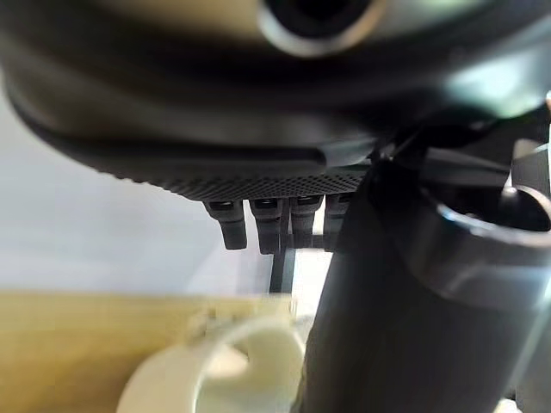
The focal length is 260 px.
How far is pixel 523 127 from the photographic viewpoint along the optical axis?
55 mm

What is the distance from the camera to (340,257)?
0.070 metres

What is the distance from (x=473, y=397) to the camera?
6.0 centimetres

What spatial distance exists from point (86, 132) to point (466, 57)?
0.076m

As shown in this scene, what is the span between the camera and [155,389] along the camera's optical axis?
0.615ft

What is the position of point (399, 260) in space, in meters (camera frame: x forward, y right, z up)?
(0.060, 0.025, -0.010)

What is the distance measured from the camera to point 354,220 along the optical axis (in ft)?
0.219

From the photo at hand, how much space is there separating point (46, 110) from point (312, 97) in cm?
5.3

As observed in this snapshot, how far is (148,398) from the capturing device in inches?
7.20

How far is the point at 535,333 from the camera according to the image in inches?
2.25

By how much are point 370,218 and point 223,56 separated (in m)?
0.045

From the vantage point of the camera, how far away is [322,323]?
3.01 inches

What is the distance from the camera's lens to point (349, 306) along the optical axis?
2.67 inches

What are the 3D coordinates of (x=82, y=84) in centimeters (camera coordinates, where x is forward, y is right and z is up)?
(4.8, -3.8, 2.5)

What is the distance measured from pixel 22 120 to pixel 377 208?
80mm

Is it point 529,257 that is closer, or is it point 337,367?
point 529,257

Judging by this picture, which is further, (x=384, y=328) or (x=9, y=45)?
(x=384, y=328)

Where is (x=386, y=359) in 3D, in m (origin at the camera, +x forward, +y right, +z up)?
(0.064, 0.024, -0.035)

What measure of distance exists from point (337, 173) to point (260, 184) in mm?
23
